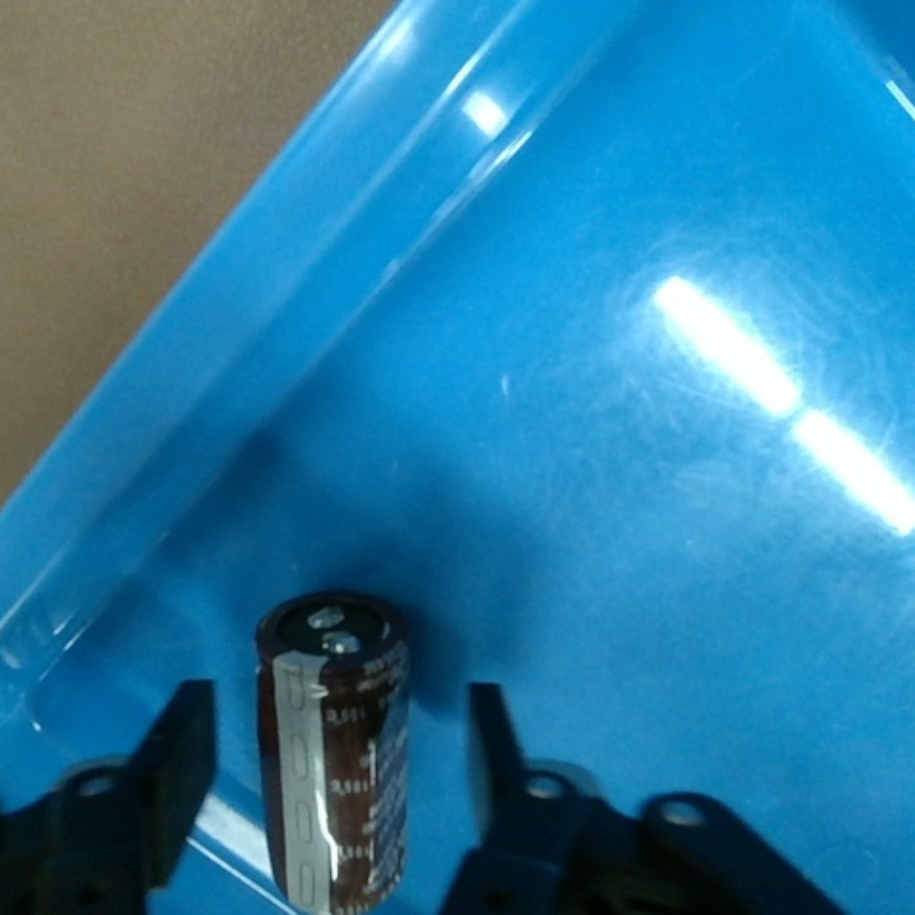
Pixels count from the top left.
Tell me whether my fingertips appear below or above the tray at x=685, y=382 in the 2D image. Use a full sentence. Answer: In the 2D image, the fingertips are below the tray at x=685, y=382.
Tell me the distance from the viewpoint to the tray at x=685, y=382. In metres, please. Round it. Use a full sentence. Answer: The z-distance from the camera to the tray at x=685, y=382 is 0.14 m.
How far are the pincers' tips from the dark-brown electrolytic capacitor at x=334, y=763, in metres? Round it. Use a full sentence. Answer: The gap between the jaw tips and the dark-brown electrolytic capacitor at x=334, y=763 is about 0.03 m.
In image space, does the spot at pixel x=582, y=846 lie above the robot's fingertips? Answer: No.
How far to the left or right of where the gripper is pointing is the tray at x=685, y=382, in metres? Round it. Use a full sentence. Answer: Seen from the wrist camera, the tray at x=685, y=382 is offset from the fingertips by 0.07 m right.
